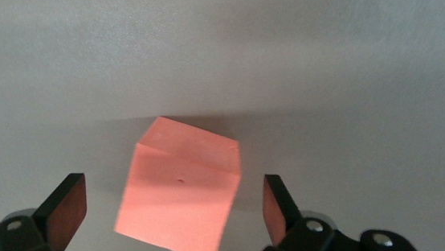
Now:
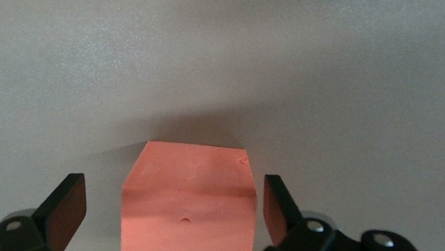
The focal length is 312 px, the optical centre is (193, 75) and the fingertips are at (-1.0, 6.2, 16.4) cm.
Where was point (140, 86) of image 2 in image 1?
[153, 70]
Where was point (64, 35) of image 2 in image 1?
[97, 17]
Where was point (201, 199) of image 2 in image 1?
[196, 167]
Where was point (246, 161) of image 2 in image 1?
[237, 149]
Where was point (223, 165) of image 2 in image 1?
[218, 148]
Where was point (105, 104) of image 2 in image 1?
[121, 79]
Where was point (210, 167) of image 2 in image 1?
[207, 147]
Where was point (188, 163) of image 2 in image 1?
[189, 140]
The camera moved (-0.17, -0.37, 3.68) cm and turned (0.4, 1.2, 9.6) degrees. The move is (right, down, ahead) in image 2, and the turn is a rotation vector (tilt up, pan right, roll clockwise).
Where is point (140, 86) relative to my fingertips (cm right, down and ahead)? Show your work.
Same point in image 1: (153, 70)
Lens distortion: small
Without the rotation = (153, 70) rotated by (-0.4, -1.2, -9.6) degrees = (146, 79)
Disparity in y = 79 - 86 = -7 px, too small to triangulate
Depth by eye ≈ 19.4 cm
Right of the camera = (x - centre x) * depth / focal length = (140 - 193) * 19.4 / 312 = -3.3 cm
Down from the camera = (y - centre y) * depth / focal length = (86 - 75) * 19.4 / 312 = 0.7 cm
Offset = (right, down, depth) - fingertips = (-3.3, 0.7, 19.4) - (-1.0, 6.2, 16.4) = (-2.3, -5.5, 3.0) cm
Between the fingers? no
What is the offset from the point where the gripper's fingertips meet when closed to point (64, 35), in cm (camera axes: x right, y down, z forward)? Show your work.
Same point in image 1: (97, 17)
Lens distortion: small
Without the rotation = (97, 17) rotated by (-0.4, -1.2, -9.6) degrees = (82, 36)
Disparity in x = 82 - 64 = 18 px
Pixels from centre = 82 - 193 = -111 px
Depth = (focal length * move right - pixels from centre * move ahead) / disparity = (312 * (-0.17) - (-111) * 3.68) / 18 = (-53.04 - (-408.48)) / 18 = 355.44 / 18 = 19.7 cm
Right of the camera = (x - centre x) * depth / focal length = (64 - 193) * 19.7 / 312 = -8.1 cm
Down from the camera = (y - centre y) * depth / focal length = (35 - 75) * 19.7 / 312 = -2.5 cm
Offset = (right, down, depth) - fingertips = (-8.1, -2.5, 19.7) - (-1.0, 6.2, 16.4) = (-7.1, -8.7, 3.3) cm
Between the fingers? no
